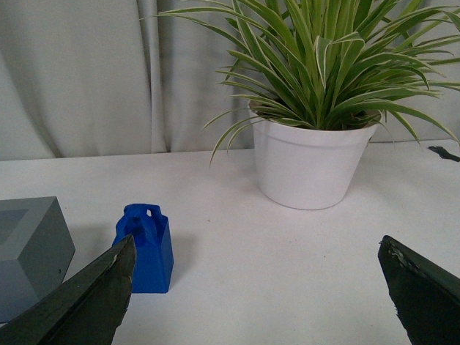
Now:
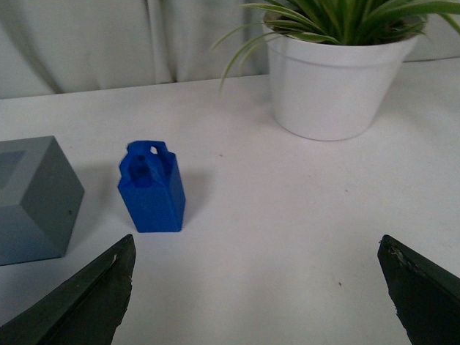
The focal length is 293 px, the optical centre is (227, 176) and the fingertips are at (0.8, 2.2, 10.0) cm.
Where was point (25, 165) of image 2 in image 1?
[26, 222]
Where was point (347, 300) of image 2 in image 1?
out of view
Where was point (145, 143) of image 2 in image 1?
[141, 206]
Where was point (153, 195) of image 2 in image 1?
[144, 255]
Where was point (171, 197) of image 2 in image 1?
[161, 257]
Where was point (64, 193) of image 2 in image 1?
[57, 251]
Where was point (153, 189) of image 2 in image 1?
[146, 249]
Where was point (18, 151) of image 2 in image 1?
[20, 209]
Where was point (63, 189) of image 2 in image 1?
[57, 247]
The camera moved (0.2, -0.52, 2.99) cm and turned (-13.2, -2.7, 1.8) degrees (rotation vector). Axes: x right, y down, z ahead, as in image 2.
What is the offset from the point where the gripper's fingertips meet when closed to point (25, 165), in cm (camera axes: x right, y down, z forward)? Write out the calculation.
In image 1: (26, 222)
Lens distortion: small
Without the rotation = (26, 222) rotated by (13.2, 2.7, -1.8) degrees = (48, 160)
Disparity in x = 48 - 25 = 23 px
Pixels from centre = 48 - 227 = -179 px
Depth = (focal length * move right - pixels from centre * move ahead) / disparity = (293 * 0.2 - (-179) * 2.99) / 23 = (58.6 - (-535.21)) / 23 = 593.81 / 23 = 25.8 cm
Right of the camera: about -18.0 cm
Down from the camera: about -1.0 cm
Offset = (right, down, depth) - fingertips = (-18.0, -1.0, 25.8) - (0.8, 2.2, 10.0) = (-18.8, -3.2, 15.8) cm
Is that point where the fingertips would close? no
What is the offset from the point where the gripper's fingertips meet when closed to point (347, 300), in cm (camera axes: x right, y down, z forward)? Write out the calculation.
In image 1: out of view, so can't triangulate
Depth by eye: about 23.3 cm
Right of the camera: about 9.7 cm
Down from the camera: about 10.0 cm
Offset = (right, down, depth) - fingertips = (9.7, 10.0, 23.3) - (0.8, 2.2, 10.0) = (8.9, 7.8, 13.3) cm
Is that point where the fingertips would close? no
